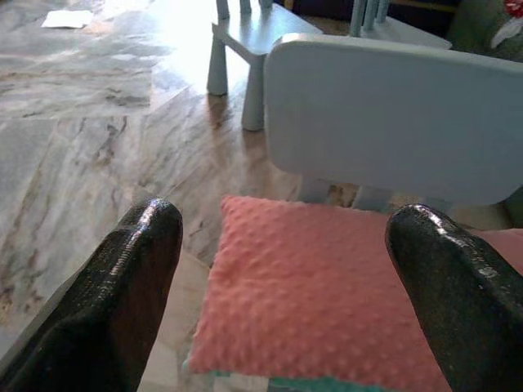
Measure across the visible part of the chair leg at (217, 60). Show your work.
Actual size ≈ 21.9 cm
Opposite edges: (217, 38), (217, 95)
Size in pixels = 95 − 38 = 57 px
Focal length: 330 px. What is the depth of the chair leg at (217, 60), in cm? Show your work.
Distance = focal length × actual size ÷ size in pixels = 330 × 21.9 ÷ 57 = 126.8 cm
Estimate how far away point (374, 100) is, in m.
0.384
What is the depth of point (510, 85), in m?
0.349
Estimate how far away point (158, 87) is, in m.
1.362
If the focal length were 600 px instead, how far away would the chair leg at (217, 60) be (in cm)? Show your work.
Distance = focal length × actual size ÷ size in pixels = 600 × 21.9 ÷ 57 = 230.5 cm
